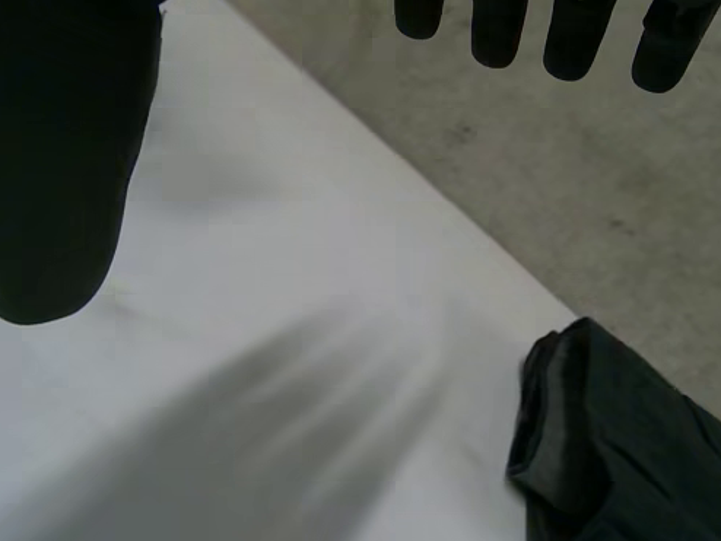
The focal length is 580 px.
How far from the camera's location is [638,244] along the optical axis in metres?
0.620

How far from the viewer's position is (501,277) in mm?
595

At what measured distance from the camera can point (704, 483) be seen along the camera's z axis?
296 millimetres

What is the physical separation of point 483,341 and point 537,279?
0.852ft

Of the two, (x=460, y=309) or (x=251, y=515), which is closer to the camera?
(x=251, y=515)

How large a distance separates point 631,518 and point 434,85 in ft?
1.788

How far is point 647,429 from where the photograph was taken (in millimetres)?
309

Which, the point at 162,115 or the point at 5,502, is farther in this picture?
the point at 162,115

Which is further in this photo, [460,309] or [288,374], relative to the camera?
[460,309]

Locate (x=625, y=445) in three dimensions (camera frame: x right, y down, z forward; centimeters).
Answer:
(13.4, 8.8, 28.3)

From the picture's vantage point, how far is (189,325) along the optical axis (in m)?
0.274

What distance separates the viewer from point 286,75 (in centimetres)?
66.7

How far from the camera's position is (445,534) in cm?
26.9

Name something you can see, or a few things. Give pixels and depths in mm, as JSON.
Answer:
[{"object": "dark folded garment", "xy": [660, 506], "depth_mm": 254}]

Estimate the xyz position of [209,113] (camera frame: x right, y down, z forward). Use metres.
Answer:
(-0.118, -0.124, 0.457)

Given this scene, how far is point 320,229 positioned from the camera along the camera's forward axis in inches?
16.64

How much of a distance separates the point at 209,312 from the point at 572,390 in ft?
0.774

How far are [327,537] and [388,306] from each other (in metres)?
0.191
